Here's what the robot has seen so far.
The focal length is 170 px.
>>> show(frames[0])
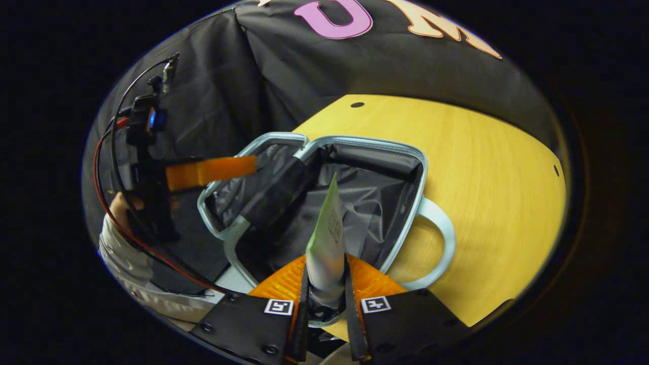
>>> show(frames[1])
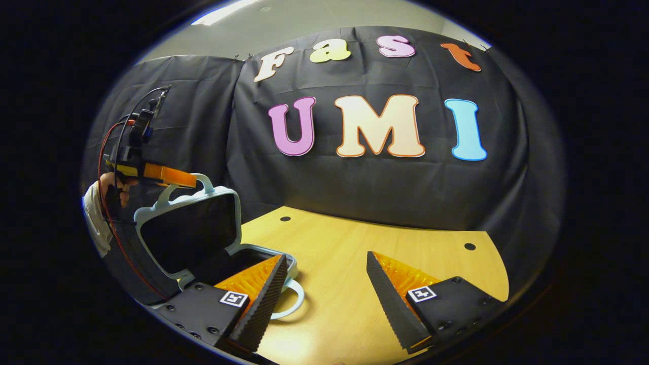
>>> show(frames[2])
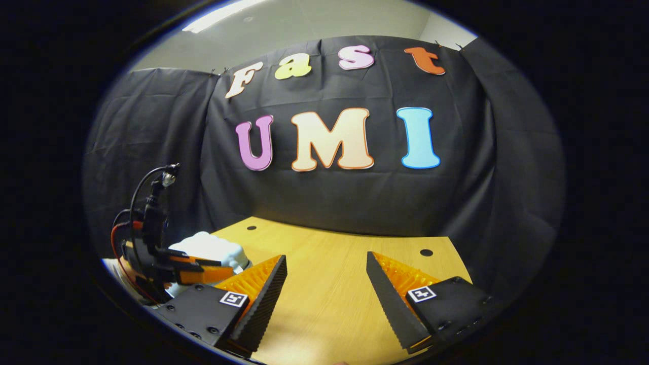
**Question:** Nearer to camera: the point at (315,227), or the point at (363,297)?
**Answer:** the point at (363,297)

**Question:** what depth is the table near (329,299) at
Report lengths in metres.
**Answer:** Depth: 0.363 meters.

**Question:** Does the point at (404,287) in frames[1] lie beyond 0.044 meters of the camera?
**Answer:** yes

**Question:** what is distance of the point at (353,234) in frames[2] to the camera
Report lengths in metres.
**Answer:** Approximately 0.764 meters.

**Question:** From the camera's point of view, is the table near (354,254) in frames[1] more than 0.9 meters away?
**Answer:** no

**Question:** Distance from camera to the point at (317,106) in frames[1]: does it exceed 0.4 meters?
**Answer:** yes

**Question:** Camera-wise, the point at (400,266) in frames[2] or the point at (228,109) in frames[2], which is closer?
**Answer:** Closer: the point at (400,266) in frames[2]

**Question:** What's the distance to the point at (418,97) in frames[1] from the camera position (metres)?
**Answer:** It's roughly 0.548 meters from the lens.

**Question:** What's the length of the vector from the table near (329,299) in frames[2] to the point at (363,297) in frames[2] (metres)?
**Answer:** Approximately 0.098 meters.

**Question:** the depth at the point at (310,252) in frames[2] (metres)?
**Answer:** Somewhere near 0.614 meters.

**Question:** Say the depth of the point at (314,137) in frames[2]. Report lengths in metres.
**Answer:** The depth is 0.751 meters.

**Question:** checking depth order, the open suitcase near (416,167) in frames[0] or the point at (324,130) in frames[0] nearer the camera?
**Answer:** The nearer one is the open suitcase near (416,167) in frames[0].

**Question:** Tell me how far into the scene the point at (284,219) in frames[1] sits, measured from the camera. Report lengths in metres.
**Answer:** Estimated at 0.799 meters.

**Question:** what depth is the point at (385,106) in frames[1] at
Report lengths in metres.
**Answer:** It's about 0.612 meters away.

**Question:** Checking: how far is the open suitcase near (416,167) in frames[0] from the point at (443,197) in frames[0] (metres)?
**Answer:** It comes to 0.114 meters.

